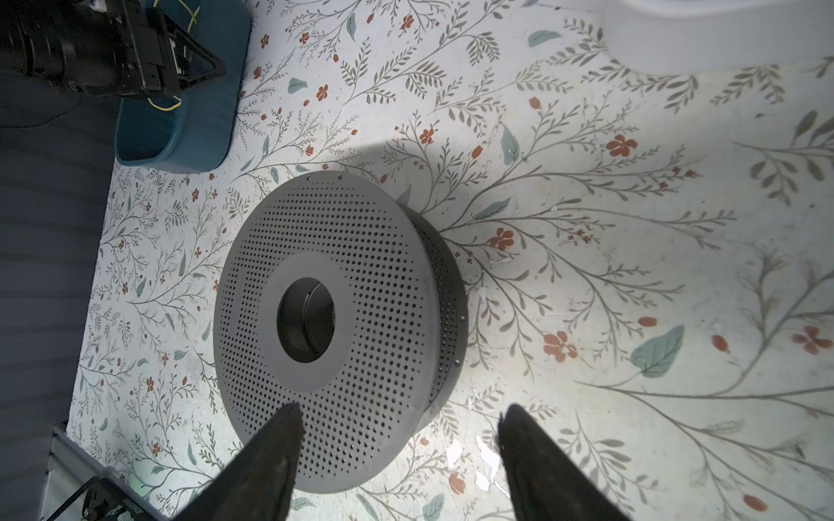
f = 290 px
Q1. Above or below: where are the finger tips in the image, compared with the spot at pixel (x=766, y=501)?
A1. above

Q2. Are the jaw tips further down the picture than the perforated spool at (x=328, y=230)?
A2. yes

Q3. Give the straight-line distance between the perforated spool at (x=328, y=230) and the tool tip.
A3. ~0.134 meters

